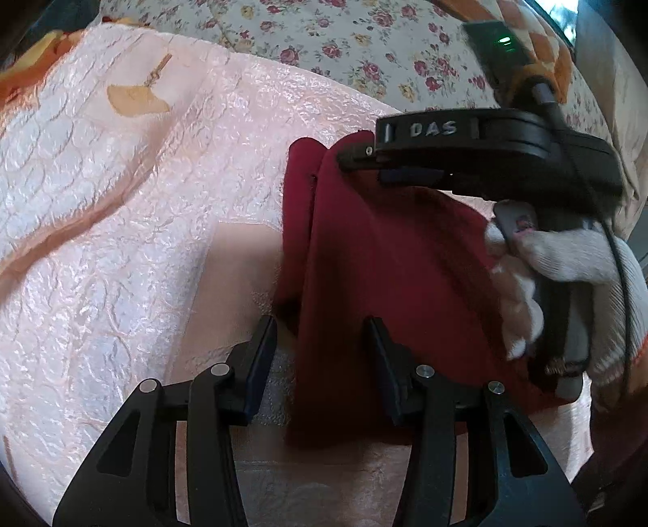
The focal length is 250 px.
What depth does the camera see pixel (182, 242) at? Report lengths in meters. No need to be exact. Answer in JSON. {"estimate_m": 0.14}
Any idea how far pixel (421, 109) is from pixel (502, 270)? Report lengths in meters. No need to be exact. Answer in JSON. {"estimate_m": 0.28}
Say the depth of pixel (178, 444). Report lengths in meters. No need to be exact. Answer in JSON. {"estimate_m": 0.07}
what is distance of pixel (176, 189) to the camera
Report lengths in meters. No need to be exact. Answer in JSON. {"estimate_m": 0.17}
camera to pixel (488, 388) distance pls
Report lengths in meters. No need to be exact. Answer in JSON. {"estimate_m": 0.06}
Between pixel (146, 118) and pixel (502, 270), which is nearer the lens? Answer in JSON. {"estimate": "pixel (502, 270)"}
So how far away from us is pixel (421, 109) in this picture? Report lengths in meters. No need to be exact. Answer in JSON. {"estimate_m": 0.28}
